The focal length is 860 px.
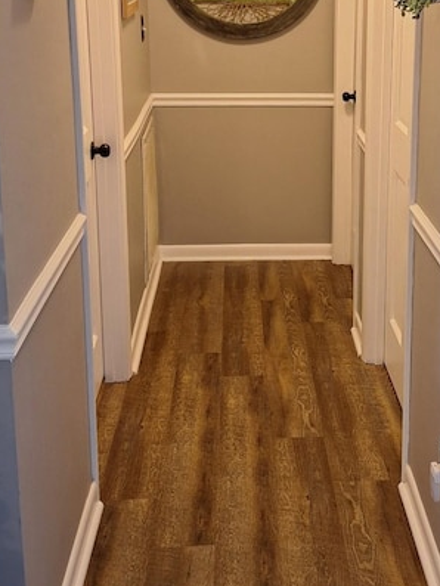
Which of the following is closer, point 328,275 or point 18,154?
point 18,154

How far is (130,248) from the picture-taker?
11.4ft

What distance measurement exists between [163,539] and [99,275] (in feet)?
3.41

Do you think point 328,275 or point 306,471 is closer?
point 306,471

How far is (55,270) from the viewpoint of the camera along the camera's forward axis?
78.2 inches

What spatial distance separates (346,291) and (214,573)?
2013 millimetres

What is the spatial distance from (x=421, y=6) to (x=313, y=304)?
2.29 metres

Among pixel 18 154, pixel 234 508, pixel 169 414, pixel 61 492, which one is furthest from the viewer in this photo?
pixel 169 414

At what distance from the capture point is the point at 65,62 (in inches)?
83.1

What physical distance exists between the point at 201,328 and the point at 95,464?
1.30 m

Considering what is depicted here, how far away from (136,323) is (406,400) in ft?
4.66

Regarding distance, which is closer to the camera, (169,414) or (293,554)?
(293,554)

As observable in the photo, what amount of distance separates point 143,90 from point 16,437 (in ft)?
8.16

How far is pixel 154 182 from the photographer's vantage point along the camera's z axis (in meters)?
4.27

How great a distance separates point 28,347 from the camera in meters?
1.82

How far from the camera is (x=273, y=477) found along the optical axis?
277 cm

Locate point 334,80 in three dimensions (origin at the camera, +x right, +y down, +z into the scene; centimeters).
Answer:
(57, -105, 417)

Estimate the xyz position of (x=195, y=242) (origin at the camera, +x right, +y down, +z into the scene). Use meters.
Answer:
(-0.13, -0.27, 4.60)

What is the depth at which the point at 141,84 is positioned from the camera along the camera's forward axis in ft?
12.5

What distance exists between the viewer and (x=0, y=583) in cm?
184

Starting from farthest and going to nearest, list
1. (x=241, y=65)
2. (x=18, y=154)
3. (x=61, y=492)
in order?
(x=241, y=65) → (x=61, y=492) → (x=18, y=154)

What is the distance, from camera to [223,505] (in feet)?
8.68

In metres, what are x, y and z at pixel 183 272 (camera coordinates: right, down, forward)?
(-0.18, -0.11, 4.46)
